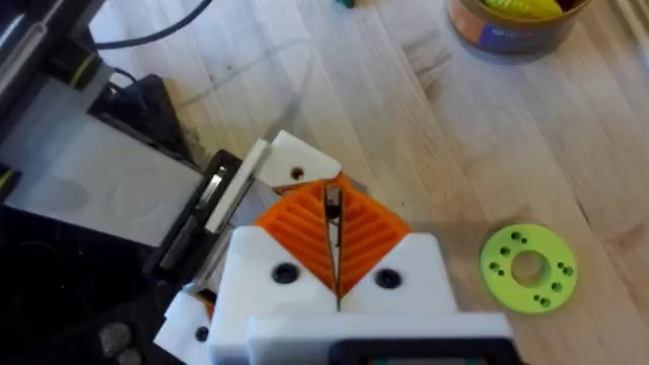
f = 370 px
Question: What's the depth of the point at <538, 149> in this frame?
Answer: Roughly 400 mm

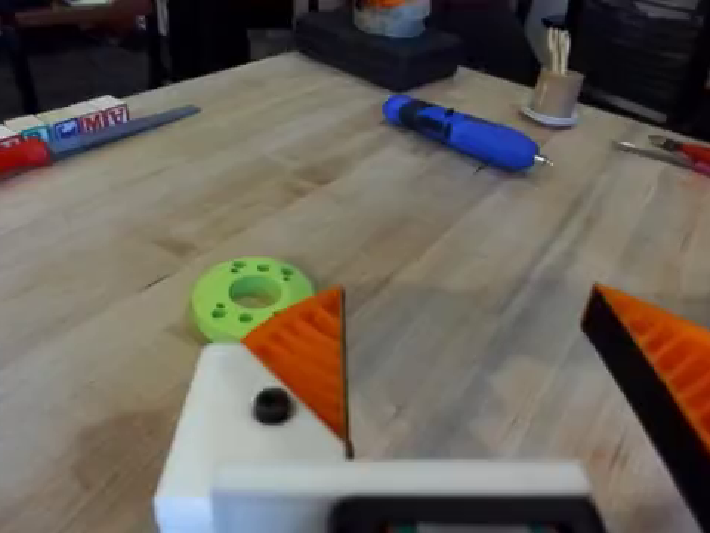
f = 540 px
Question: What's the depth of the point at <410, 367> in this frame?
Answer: Roughly 379 mm

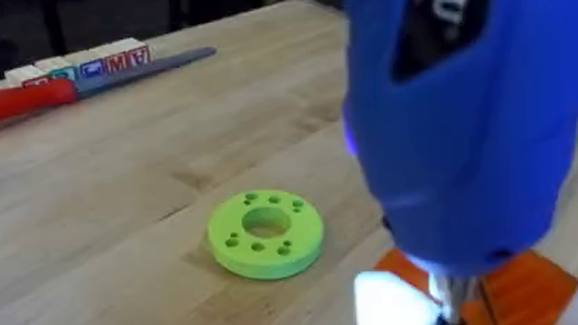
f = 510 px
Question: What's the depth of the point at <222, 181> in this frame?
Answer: Roughly 474 mm

